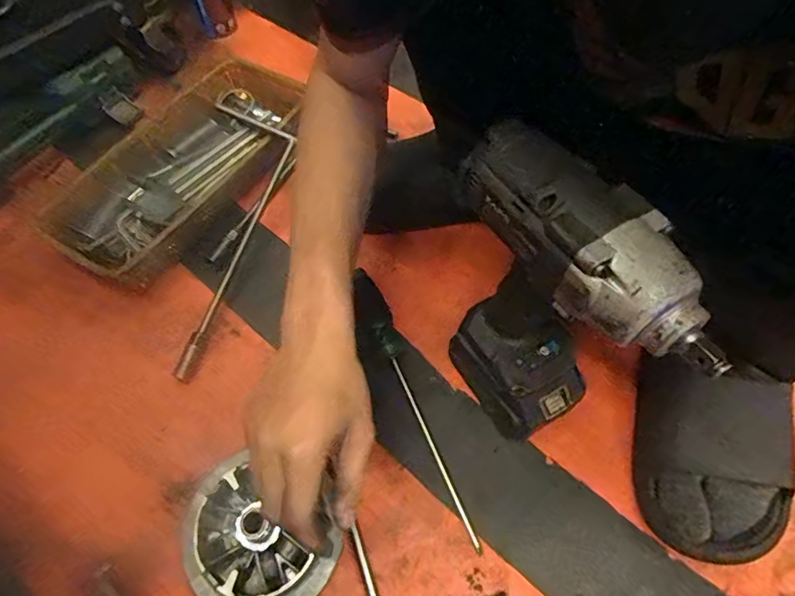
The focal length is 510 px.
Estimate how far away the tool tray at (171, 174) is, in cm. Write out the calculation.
Opposite edges: (77, 265), (281, 75)
Actual size parallel to the image plane ≈ 34.9 cm
Size in pixels = √((281 − 77)² + (265 − 75)²) = 279 px
Depth = focal length × actual size ÷ size in pixels = 510 × 34.9 ÷ 279 = 63.8 cm
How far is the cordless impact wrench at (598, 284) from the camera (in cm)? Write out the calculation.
Opposite edges: (516, 119), (516, 438)
Actual size parallel to the image plane ≈ 24.4 cm
Size in pixels = 438 − 119 = 319 px
Depth = focal length × actual size ÷ size in pixels = 510 × 24.4 ÷ 319 = 39.0 cm
